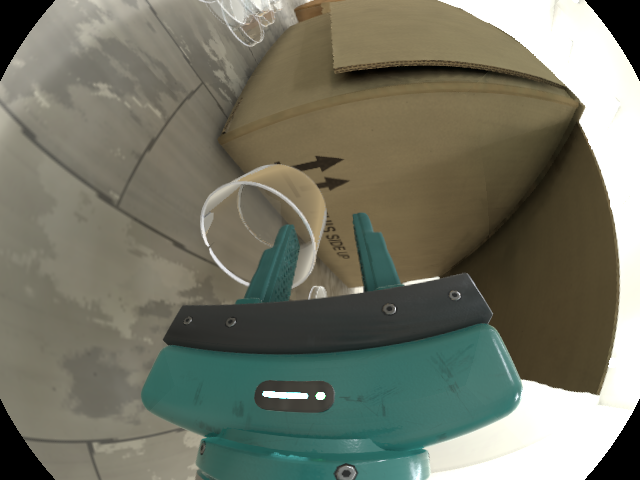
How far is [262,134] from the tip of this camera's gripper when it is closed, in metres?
0.11

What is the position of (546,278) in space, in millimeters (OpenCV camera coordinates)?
(241, 41, 135)

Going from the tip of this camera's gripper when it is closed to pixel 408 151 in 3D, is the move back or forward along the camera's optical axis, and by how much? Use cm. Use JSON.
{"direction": "forward", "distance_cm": 3.3}

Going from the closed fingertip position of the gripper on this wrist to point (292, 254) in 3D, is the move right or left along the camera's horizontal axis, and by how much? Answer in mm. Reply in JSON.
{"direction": "left", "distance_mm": 21}

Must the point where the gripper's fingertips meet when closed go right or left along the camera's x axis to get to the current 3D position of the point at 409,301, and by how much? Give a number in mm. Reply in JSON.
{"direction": "right", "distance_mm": 22}

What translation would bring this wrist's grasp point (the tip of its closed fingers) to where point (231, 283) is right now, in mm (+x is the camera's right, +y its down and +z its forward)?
(-93, 50, 49)

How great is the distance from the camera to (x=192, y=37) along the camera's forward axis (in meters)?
0.12

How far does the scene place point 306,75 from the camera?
17.5 cm

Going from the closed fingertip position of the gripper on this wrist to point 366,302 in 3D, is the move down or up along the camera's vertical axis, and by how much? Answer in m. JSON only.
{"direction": "down", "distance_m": 0.025}

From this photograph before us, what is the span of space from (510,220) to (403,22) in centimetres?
33.4

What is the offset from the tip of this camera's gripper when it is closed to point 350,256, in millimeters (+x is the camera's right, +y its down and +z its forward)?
(65, 44, 327)

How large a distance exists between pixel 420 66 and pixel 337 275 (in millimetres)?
597

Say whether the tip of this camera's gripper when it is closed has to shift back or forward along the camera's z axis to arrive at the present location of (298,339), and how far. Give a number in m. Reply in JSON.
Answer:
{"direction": "back", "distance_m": 0.098}

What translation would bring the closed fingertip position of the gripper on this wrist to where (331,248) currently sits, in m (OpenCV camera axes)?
(0.020, 0.024, 0.285)

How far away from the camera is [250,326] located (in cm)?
6.1

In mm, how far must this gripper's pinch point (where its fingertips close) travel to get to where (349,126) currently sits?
96

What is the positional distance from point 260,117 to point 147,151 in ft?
0.34

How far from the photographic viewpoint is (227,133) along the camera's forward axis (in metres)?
0.18

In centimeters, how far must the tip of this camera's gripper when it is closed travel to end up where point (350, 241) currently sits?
24.9

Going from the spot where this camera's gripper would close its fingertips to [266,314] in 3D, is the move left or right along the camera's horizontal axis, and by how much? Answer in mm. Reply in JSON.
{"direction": "left", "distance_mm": 21}
